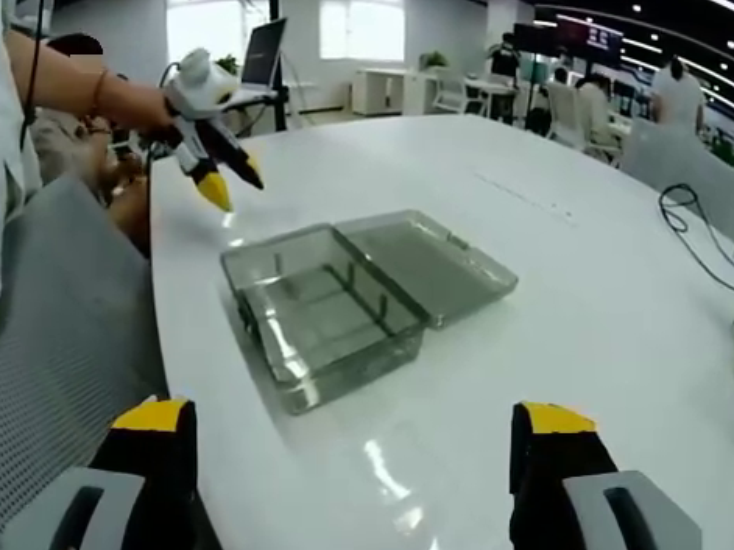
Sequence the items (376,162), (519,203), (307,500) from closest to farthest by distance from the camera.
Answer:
(307,500) < (519,203) < (376,162)

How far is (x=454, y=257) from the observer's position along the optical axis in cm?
33.0

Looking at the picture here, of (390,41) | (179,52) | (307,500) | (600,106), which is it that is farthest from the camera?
(390,41)

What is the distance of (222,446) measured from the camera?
0.184 metres

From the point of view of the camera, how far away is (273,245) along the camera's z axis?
0.304 meters

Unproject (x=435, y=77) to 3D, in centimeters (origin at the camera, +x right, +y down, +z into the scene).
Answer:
(81.4, -227.2, 326.3)

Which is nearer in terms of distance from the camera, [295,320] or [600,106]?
[295,320]

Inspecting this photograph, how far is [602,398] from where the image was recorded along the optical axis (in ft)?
0.693

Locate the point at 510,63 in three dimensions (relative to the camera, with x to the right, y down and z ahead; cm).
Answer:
(180.9, -258.8, 318.6)

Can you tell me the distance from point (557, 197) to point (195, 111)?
606 mm

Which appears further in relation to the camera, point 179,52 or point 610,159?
point 179,52

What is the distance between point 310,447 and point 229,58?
3512 millimetres

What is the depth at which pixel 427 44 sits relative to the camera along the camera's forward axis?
4706mm

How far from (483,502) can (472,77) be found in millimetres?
4491

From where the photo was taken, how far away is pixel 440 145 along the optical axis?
2.463 feet

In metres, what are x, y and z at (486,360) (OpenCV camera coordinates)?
(0.098, 0.071, 0.252)

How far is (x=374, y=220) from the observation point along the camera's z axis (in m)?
0.361

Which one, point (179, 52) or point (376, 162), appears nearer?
point (376, 162)

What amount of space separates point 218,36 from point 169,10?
0.900 meters

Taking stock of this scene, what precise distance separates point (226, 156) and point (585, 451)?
0.468m

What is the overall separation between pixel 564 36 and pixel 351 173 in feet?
8.513

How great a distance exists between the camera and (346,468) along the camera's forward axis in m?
0.181

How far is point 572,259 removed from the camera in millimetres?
374
